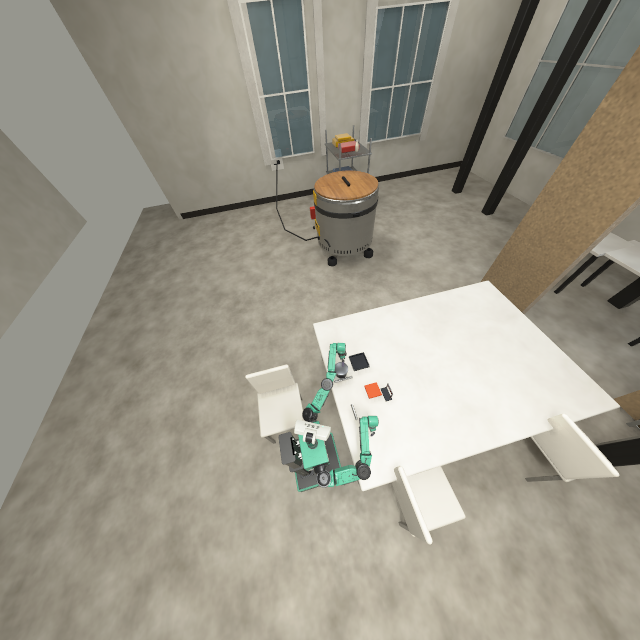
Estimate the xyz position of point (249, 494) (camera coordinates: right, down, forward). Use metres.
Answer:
(-0.699, 1.731, 2.239)

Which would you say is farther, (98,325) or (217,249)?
(217,249)

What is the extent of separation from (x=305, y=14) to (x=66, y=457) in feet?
23.956

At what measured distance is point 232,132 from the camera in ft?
15.451

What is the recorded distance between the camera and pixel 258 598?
182.6 centimetres

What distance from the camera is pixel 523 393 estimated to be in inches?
75.60

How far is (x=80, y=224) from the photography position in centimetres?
578.7

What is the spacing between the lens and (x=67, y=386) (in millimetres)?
3100

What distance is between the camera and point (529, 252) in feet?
9.098

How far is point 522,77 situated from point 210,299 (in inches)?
298.34

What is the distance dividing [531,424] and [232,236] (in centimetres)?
560.9

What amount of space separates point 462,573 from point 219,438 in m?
2.516

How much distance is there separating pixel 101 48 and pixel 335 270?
16.628 feet

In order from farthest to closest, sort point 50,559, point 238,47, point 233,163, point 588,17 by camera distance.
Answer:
point 233,163, point 238,47, point 588,17, point 50,559

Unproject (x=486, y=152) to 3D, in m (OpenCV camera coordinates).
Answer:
(4.179, -4.204, 5.666)

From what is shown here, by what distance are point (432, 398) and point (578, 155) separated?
2694 millimetres

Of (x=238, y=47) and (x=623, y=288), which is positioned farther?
(x=238, y=47)

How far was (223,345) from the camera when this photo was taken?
3.328 m

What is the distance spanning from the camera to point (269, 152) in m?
5.077

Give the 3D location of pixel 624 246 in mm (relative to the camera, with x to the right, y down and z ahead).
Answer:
(3959, -956, 2935)

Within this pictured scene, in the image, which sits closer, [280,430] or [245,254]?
[280,430]

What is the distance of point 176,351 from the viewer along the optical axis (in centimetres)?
332.2

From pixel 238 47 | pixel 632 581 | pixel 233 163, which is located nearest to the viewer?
pixel 632 581
